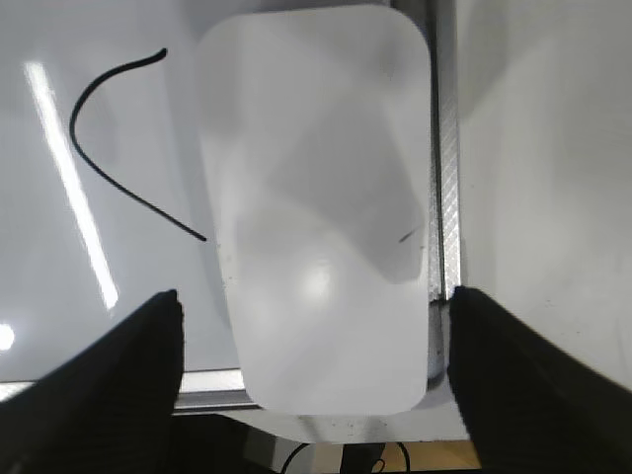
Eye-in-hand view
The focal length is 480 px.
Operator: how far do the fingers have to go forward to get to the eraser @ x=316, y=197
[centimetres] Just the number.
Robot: 2.0
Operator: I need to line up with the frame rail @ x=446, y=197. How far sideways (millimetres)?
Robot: 45 right
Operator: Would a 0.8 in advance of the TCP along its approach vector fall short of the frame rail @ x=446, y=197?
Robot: Yes
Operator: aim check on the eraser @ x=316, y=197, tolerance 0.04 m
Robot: Yes
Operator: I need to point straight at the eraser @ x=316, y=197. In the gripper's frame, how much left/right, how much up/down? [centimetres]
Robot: 0.1 right, 2.5 up
